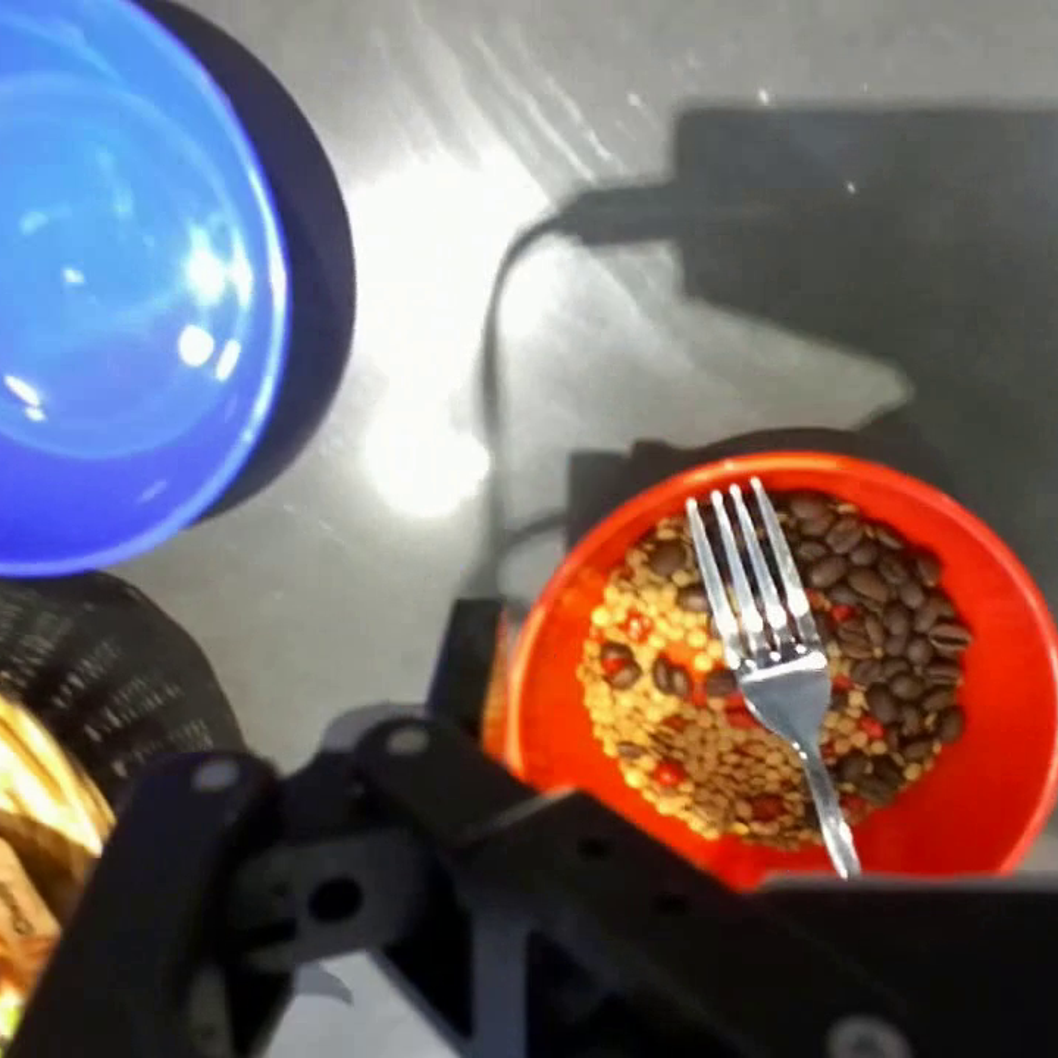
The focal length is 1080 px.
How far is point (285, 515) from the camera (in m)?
0.305
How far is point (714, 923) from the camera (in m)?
0.082
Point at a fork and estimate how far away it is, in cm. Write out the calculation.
Location: (785, 691)
Edge pixels: (743, 697), (828, 669)
Size in pixels = sqrt((828 - 743)**2 + (697 - 669)**2) = 89 px
Actual size ~ 2.4 cm
Distance = focal length * actual size / size in pixels = 1080 * 2.4 / 89 = 29.1 cm
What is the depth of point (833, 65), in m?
0.271
